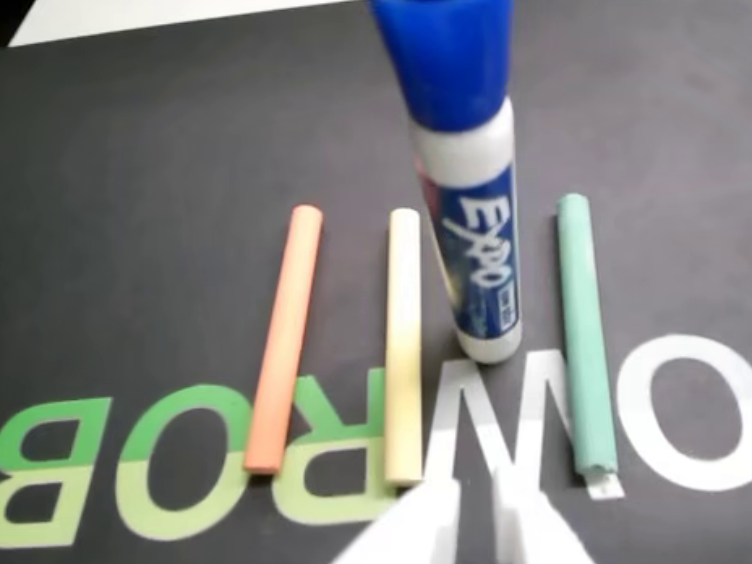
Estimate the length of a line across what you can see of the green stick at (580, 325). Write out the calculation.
Physical span ≈ 8.4 cm
Opposite edges: (566, 195), (600, 498)
Span in the image = √((600 − 566)² + (498 − 195)²) = 305 px
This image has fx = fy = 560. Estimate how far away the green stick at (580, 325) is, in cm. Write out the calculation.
Distance = focal length × physical span / span in the image = 560 × 8.4 / 305 = 15.4 cm
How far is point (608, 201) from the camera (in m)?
0.183
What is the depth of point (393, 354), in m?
0.153
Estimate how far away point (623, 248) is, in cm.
17.3
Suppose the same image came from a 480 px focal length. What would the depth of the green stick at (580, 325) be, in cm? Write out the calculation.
Distance = focal length × physical span / span in the image = 480 × 8.4 / 305 = 13.2 cm
